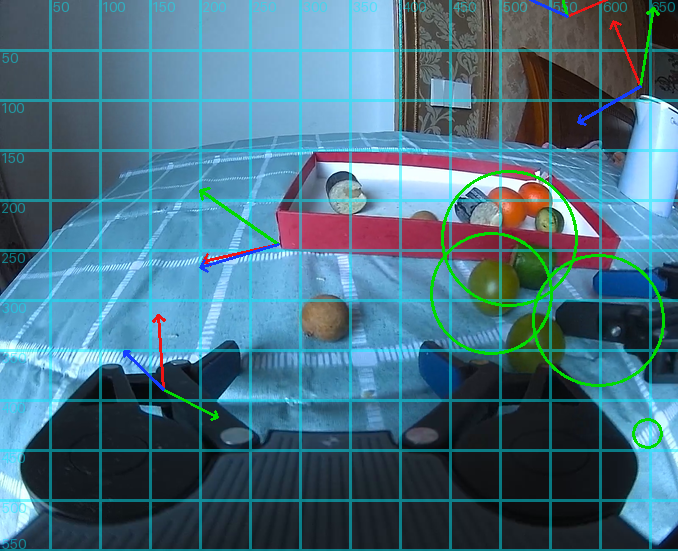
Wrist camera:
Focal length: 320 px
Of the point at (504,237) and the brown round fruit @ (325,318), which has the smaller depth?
the brown round fruit @ (325,318)
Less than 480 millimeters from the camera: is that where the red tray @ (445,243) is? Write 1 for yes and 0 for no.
1
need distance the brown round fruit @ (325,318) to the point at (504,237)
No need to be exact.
151 millimeters
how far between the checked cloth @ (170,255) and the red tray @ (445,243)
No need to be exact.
230 millimeters
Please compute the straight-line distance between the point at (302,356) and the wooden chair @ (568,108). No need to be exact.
1605 millimeters
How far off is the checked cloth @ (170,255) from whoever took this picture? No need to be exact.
255 millimeters
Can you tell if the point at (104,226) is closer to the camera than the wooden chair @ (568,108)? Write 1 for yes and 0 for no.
1
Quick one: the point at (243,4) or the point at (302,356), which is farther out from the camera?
the point at (243,4)
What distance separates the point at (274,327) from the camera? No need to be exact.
184 millimeters
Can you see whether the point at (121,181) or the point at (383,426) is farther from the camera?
the point at (121,181)
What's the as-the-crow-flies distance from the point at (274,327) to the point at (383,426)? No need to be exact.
88 millimeters
